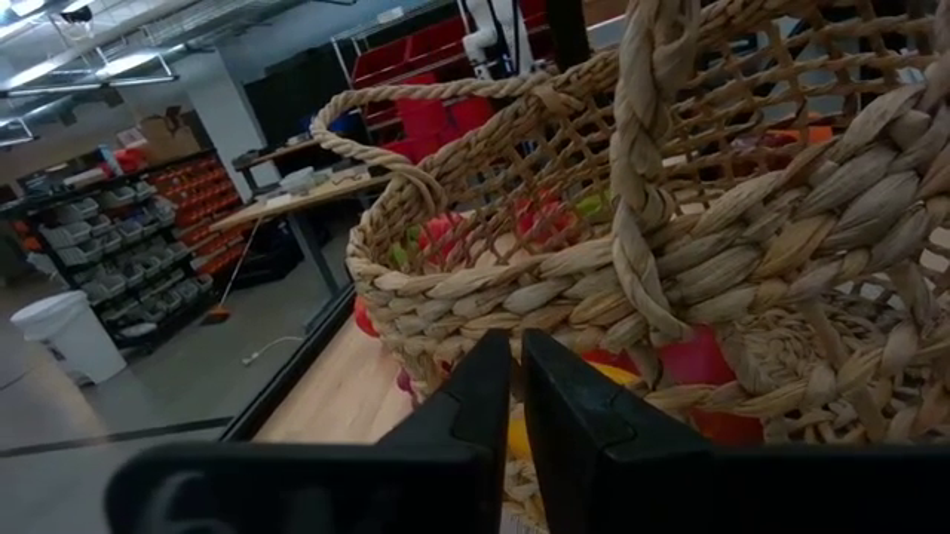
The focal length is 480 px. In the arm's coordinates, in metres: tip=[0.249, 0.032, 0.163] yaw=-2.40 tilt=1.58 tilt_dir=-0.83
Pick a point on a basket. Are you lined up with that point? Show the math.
Basket: at (594, 282)
Going straight down, the gripper lands at: (523, 354)
Offset right in the picture ≈ 0.021 m
Offset up in the picture ≈ 0.008 m
Picture right, in the arm's axes = (cos(yaw), sin(yaw)) = (cos(-2.40), sin(-2.40)) = (-0.737, -0.675)
Picture up, in the arm's axes = (-sin(yaw), cos(yaw)) = (0.675, -0.737)
Move = offset right · picture right + offset up · picture up = 0.021 · (-0.737, -0.675) + 0.008 · (0.675, -0.737) = (-0.010, -0.020) m
New position = tip + move = (0.249, 0.032) + (-0.010, -0.020) = (0.239, 0.012) m
Length of the move = √((-0.010)² + (-0.020)²) = 0.022 m
Lined up (within 0.02 m)? 0.022 ≥ 0.02, so no
